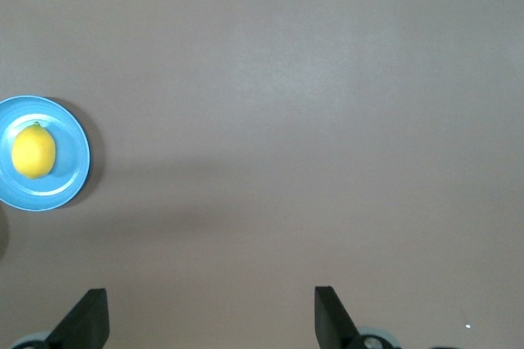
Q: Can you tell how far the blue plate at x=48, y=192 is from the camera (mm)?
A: Roughly 616 millimetres
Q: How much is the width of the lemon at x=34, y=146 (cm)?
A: Roughly 7.6 centimetres
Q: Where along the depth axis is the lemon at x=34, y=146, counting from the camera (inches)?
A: Roughly 21.9 inches
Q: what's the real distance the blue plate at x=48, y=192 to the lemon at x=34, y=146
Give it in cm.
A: Roughly 9.7 centimetres
